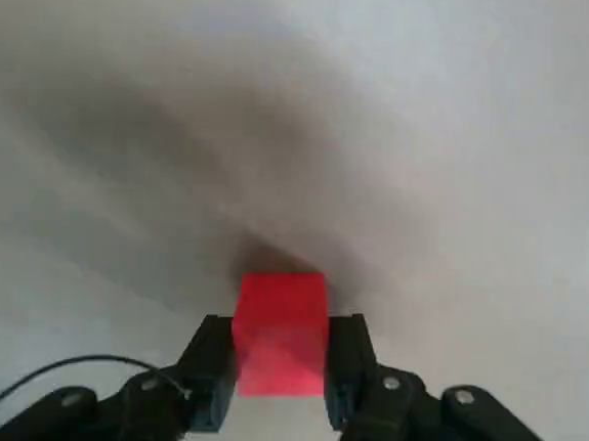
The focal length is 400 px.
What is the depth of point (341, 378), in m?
0.109
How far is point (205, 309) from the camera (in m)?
0.177
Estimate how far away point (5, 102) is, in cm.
14.0
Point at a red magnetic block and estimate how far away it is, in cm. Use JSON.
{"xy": [281, 316], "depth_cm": 13.1}
